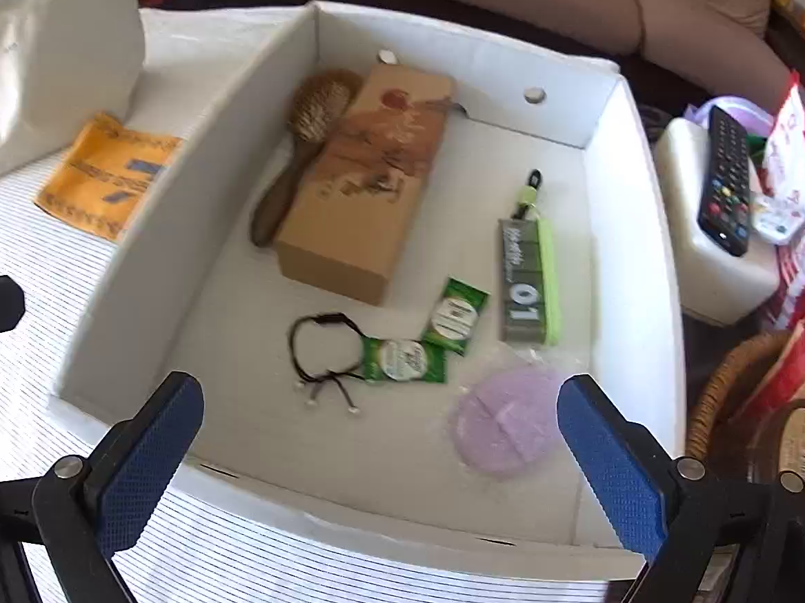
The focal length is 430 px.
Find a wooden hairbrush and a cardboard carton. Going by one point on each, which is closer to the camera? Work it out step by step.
Wooden hairbrush: at (305, 127), depth ≈ 37.7 cm
Cardboard carton: at (361, 182), depth ≈ 30.7 cm
Compare the depths: 30.7 < 37.7
Closer: cardboard carton
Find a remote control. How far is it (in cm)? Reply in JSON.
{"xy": [726, 182], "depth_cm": 24.8}
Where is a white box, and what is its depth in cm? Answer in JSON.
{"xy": [623, 141], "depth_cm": 32.0}
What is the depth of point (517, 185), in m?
0.383
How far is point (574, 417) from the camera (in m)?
0.100
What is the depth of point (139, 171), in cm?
35.8
